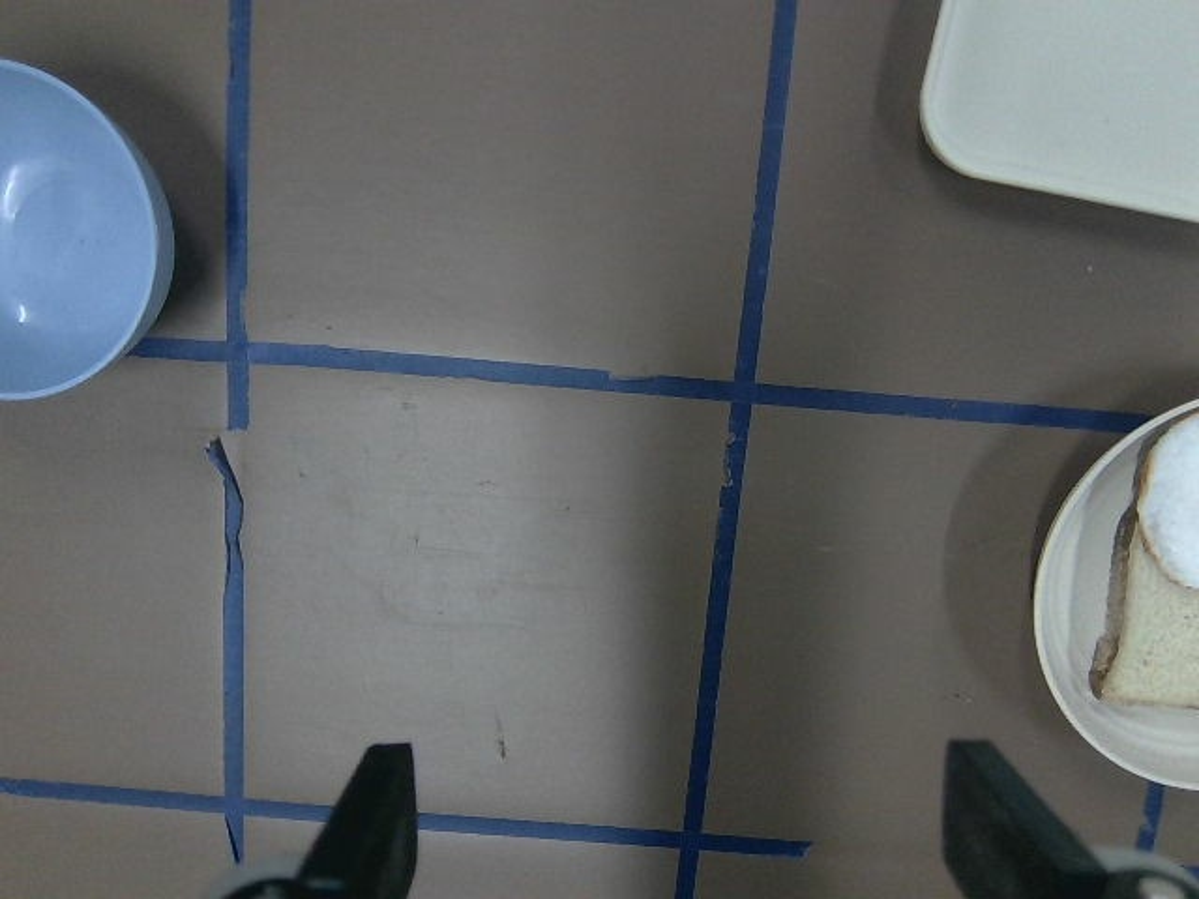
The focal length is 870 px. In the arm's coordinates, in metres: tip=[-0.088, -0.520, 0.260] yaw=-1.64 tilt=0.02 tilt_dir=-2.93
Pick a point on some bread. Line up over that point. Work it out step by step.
Bread: pixel (1147, 650)
Where the gripper would land: (630, 497)
Error right in the image: about 0.247 m
Error up in the image: about -0.078 m
Image right, in the arm's axes = (cos(yaw), sin(yaw)) = (cos(-1.64), sin(-1.64)) = (-0.069, -0.998)
Image up, in the arm's axes = (-sin(yaw), cos(yaw)) = (0.998, -0.069)
Move = error right * image right + error up * image up = 0.247 * (-0.069, -0.998) + (-0.078) * (0.998, -0.069) = (-0.095, -0.241) m
Target = tip + move = (-0.088, -0.520) + (-0.095, -0.241) = (-0.183, -0.761) m
Length of the move = sqrt((-0.095)^2 + (-0.241)^2) = 0.259 m
Lined up already (within 0.02 m)? 0.259 >= 0.02, so no
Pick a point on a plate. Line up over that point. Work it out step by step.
Plate: pixel (1147, 740)
Where the gripper would land: (630, 497)
Error right in the image: about 0.255 m
Error up in the image: about -0.129 m
Image right, in the arm's axes = (cos(yaw), sin(yaw)) = (cos(-1.64), sin(-1.64)) = (-0.069, -0.998)
Image up, in the arm's axes = (-sin(yaw), cos(yaw)) = (0.998, -0.069)
Move = error right * image right + error up * image up = 0.255 * (-0.069, -0.998) + (-0.129) * (0.998, -0.069) = (-0.146, -0.246) m
Target = tip + move = (-0.088, -0.520) + (-0.146, -0.246) = (-0.234, -0.766) m
Length of the move = sqrt((-0.146)^2 + (-0.246)^2) = 0.286 m
Lined up already (within 0.02 m)? 0.286 >= 0.02, so no
